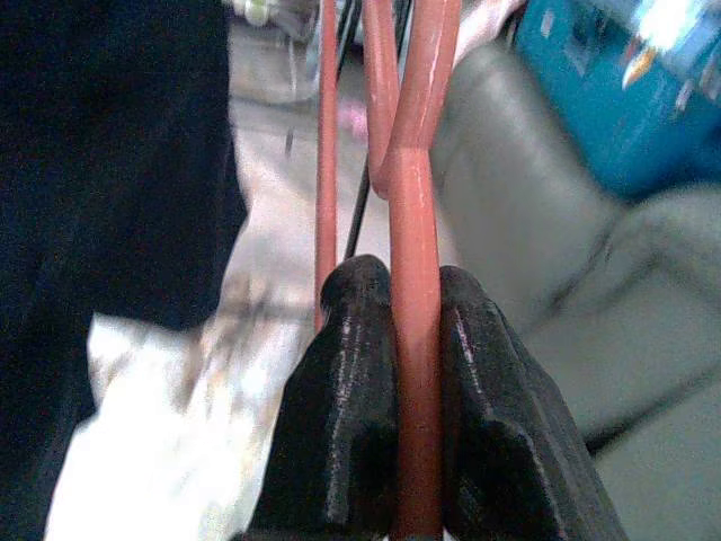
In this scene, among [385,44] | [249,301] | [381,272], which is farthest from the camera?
[249,301]

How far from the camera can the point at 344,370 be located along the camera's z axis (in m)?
0.062

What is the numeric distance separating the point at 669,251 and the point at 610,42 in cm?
35.6

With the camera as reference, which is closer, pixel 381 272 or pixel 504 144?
pixel 381 272

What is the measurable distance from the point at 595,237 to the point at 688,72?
9.01 inches

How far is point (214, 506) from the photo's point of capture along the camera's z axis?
2.233ft

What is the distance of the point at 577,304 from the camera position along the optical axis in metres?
0.706

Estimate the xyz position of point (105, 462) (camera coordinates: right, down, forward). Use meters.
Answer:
(-0.381, 0.293, 0.680)

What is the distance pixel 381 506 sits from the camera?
0.199 feet

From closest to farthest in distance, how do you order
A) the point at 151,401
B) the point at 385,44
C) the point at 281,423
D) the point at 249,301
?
the point at 281,423, the point at 385,44, the point at 151,401, the point at 249,301

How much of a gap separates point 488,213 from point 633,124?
315 millimetres

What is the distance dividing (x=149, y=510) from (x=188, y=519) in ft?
0.188

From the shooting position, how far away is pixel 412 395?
69 mm

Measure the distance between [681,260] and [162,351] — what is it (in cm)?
80.1

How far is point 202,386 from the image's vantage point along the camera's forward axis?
79.1 cm

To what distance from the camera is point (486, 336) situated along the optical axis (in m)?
0.067

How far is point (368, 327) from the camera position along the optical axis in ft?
0.227

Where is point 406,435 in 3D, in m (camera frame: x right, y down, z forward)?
(0.007, 0.025, 0.068)

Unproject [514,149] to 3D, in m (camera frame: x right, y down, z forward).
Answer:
(0.286, -0.217, 0.849)

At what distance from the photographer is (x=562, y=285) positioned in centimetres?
71.4

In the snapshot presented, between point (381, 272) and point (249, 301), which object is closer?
point (381, 272)

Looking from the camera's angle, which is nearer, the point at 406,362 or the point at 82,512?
the point at 406,362

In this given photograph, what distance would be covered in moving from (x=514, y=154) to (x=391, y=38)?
794 mm
